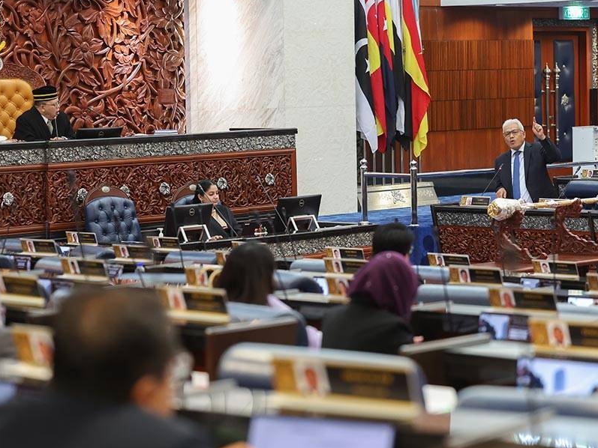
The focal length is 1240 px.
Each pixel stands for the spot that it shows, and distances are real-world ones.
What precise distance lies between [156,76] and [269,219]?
2.90m

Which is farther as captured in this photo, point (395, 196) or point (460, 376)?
point (395, 196)

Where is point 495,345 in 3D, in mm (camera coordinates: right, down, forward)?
(521, 323, 3301)

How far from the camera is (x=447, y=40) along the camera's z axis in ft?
57.5

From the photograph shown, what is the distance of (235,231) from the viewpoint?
32.6 feet

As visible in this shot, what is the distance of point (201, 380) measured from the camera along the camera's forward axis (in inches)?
127

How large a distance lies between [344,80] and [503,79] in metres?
4.58

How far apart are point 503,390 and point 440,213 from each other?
8.23 m

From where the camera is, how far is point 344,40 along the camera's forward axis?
14.4m

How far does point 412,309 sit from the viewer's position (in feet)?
14.5

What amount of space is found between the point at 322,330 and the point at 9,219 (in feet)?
23.4

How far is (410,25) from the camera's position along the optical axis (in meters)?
15.0

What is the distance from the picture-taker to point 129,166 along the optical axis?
11.4 meters

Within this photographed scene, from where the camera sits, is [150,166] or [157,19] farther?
[157,19]

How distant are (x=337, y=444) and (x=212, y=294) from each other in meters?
1.84

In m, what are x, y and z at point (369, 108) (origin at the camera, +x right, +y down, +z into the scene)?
(0.84, -1.37, 14.78)

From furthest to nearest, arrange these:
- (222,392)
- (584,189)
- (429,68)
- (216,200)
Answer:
(429,68)
(584,189)
(216,200)
(222,392)

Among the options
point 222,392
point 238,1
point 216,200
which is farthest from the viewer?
point 238,1

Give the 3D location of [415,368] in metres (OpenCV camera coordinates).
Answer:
(0.19, 0.24, 2.06)

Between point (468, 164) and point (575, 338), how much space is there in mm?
15044

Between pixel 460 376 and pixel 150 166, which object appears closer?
pixel 460 376

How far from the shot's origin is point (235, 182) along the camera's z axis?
485 inches

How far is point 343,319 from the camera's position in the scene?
153 inches
